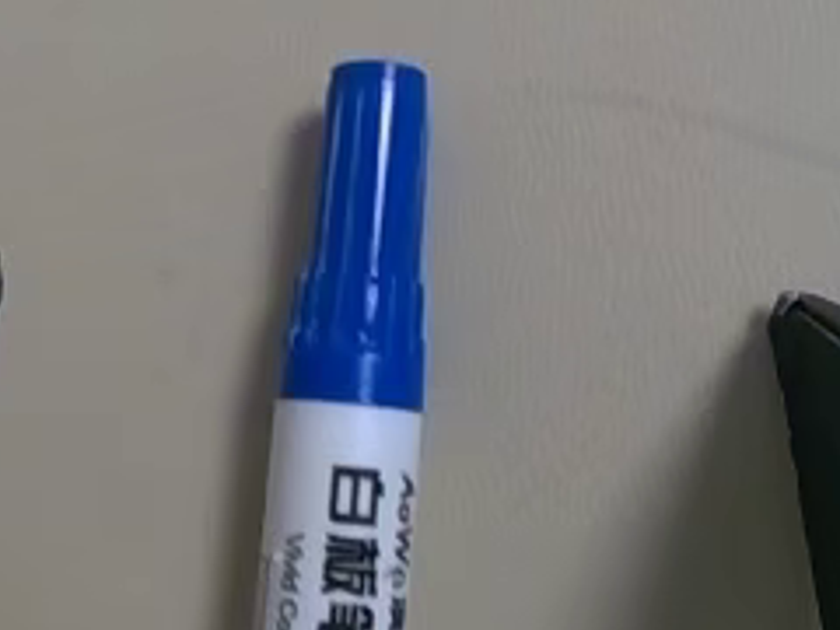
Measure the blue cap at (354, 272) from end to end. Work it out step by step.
Real size: about 3.3 cm
Endpoints: (353, 399), (358, 60)
Apparent size = sqrt((358 - 353)^2 + (399 - 60)^2) = 339 px
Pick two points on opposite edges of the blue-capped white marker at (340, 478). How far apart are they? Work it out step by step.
Real size: about 1.3 cm
Endpoints: (270, 473), (413, 484)
Apparent size = sqrt((413 - 270)^2 + (484 - 473)^2) = 143 px
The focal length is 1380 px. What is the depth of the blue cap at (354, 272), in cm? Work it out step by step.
Depth = focal length * real size / apparent size = 1380 * 3.3 / 339 = 13.4 cm
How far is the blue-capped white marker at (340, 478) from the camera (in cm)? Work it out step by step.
Depth = focal length * real size / apparent size = 1380 * 1.3 / 143 = 12.5 cm
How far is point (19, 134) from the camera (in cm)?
15.4
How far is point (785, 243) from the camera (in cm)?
13.3
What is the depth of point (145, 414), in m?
0.146
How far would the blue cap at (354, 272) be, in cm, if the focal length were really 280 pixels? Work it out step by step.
Depth = focal length * real size / apparent size = 280 * 3.3 / 339 = 2.7 cm
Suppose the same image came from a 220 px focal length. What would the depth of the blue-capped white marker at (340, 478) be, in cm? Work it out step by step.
Depth = focal length * real size / apparent size = 220 * 1.3 / 143 = 2.0 cm
